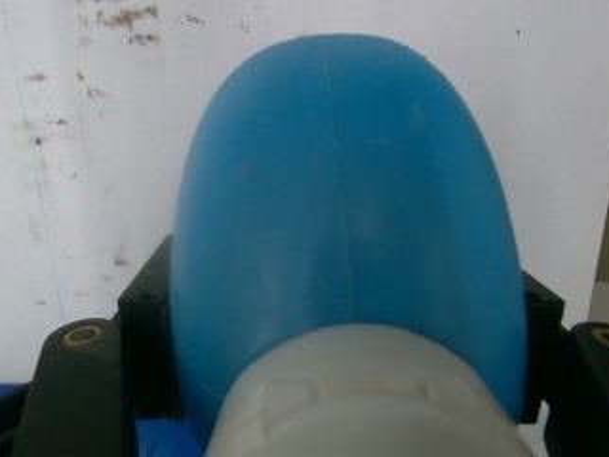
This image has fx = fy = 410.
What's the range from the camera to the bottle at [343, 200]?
Roughly 2.8 in from the viewpoint.
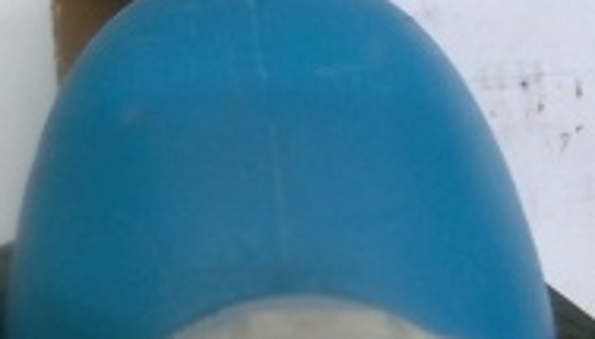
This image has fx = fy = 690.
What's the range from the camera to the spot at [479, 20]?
Roughly 17.9 in from the viewpoint.
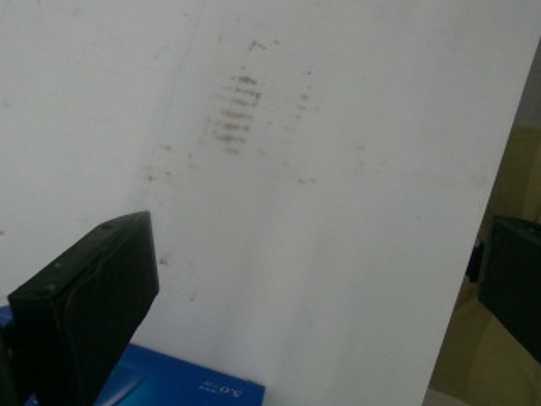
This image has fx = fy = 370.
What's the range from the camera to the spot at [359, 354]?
Roughly 12.6 in from the viewpoint.
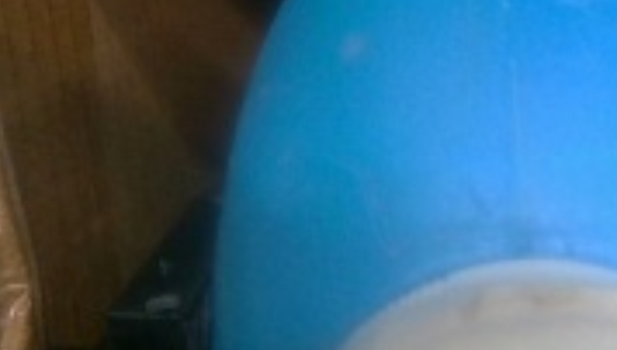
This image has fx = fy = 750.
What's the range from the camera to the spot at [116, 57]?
Roughly 3.9 in from the viewpoint.
